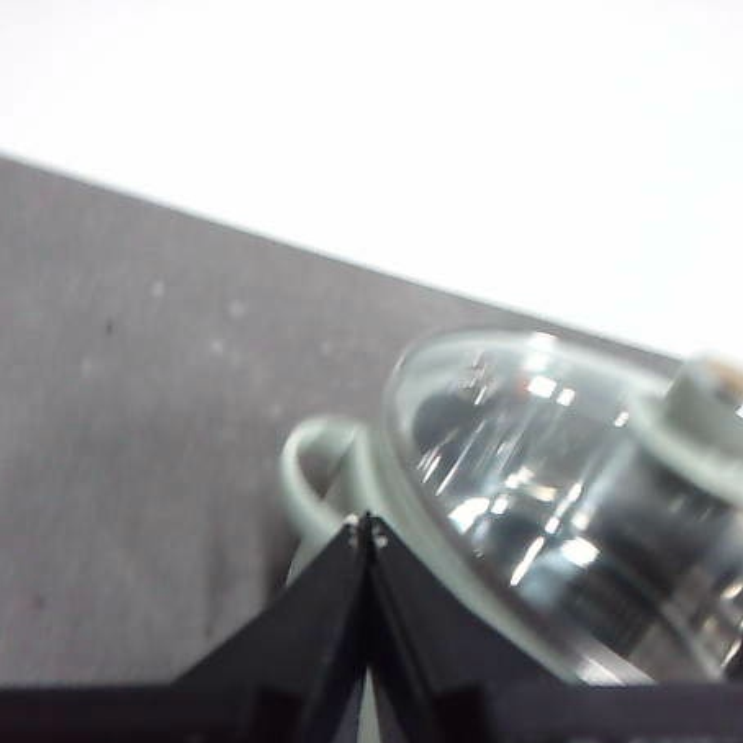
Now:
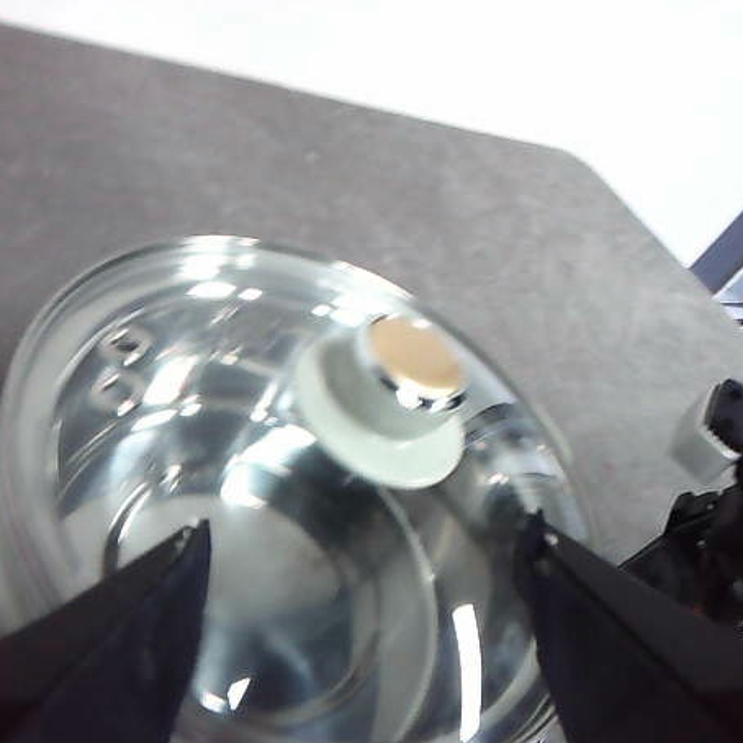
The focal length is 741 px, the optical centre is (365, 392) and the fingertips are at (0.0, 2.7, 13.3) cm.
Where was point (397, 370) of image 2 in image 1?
[733, 388]
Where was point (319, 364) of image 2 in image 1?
[653, 405]
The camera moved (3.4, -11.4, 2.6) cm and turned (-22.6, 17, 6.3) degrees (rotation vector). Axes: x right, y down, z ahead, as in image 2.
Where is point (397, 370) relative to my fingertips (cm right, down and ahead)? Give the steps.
In image 1: (733, 388)
Lens distortion: small
Corrected for the turn = (733, 388) rotated by (22.6, -17, -6.3) degrees = (487, 63)
Parallax in y = 63 - 370 = -307 px
Pixels from centre = 63 - 392 = -329 px
Depth = (focal length · move down - pixels from centre · move ahead) / parallax = (741 · (-11.4) - (-329) · 2.6) / (-307) = (-8447.4 - (-855.4)) / (-307) = -7592 / (-307) = 24.7 cm
Right of the camera = (x - centre x) · depth / focal length = (397 - 365) · 24.7 / 741 = 1.1 cm
Down from the camera = (y - centre y) · depth / focal length = (370 - 392) · 24.7 / 741 = -0.7 cm
From the fingertips = (right, down, depth) - fingertips = (1.1, -0.7, 24.7) - (0.0, 2.7, 13.3) = (1.1, -3.4, 11.4) cm
Between the fingers? no
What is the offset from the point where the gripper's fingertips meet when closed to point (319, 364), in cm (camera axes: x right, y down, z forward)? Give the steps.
In image 1: (653, 405)
Lens distortion: small
Corrected for the turn = (653, 405) rotated by (22.6, -17, -6.3) degrees = (414, 86)
Parallax in y = 86 - 364 = -278 px
Pixels from centre = 86 - 392 = -306 px
Depth = (focal length · move down - pixels from centre · move ahead) / parallax = (741 · (-11.4) - (-306) · 2.6) / (-278) = (-8447.4 - (-795.6)) / (-278) = -7651.8 / (-278) = 27.5 cm
Right of the camera = (x - centre x) · depth / focal length = (319 - 365) · 27.5 / 741 = -1.7 cm
Down from the camera = (y - centre y) · depth / focal length = (364 - 392) · 27.5 / 741 = -1.0 cm
From the fingertips = (right, down, depth) - fingertips = (-1.7, -1.0, 27.5) - (0.0, 2.7, 13.3) = (-1.7, -3.7, 14.2) cm
Between the fingers? no
